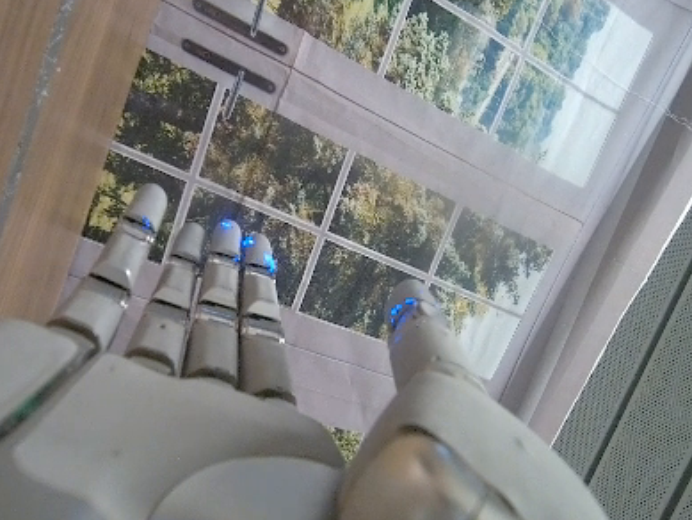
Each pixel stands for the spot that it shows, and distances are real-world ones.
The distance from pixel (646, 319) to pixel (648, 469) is 39.4 cm.
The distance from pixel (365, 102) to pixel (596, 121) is 39.2 cm.
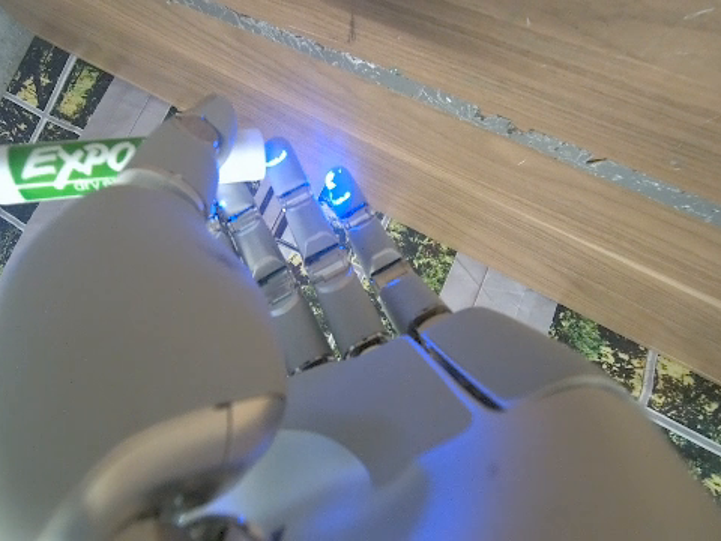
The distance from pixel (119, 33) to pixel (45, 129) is 32.7 cm.
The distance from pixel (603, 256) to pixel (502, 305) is 16.7 cm.
